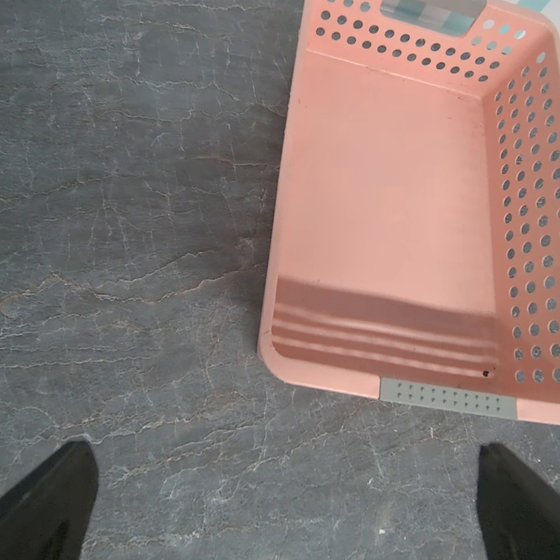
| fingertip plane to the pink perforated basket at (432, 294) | 20.1 cm |
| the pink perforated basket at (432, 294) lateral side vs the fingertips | right |
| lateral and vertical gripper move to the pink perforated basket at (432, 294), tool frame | 12.3 cm right, 8.6 cm down |
